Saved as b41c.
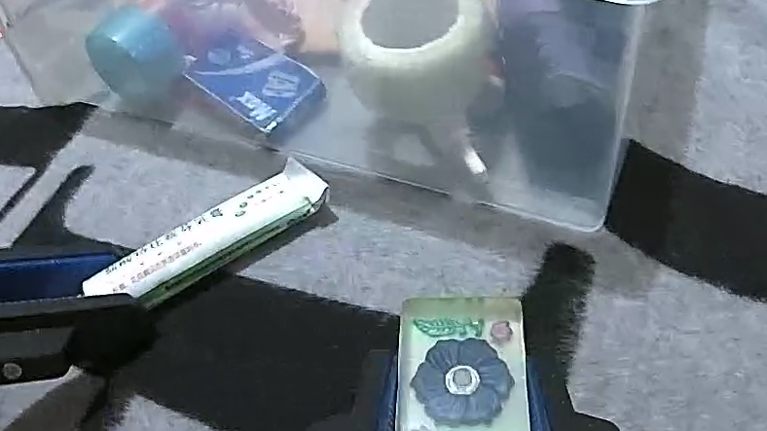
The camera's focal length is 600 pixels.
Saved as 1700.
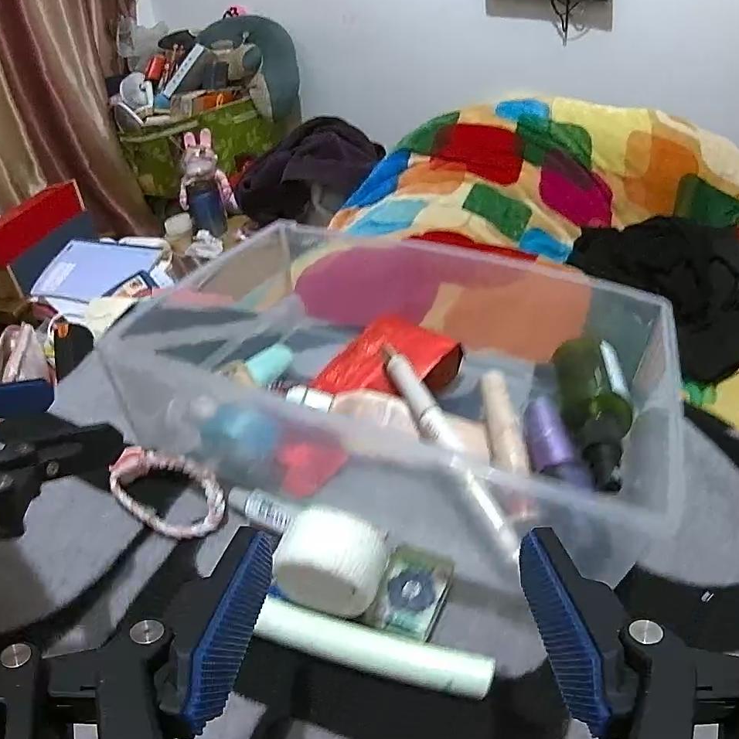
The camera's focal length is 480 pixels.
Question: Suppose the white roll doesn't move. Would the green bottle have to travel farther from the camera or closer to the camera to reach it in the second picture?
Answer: closer

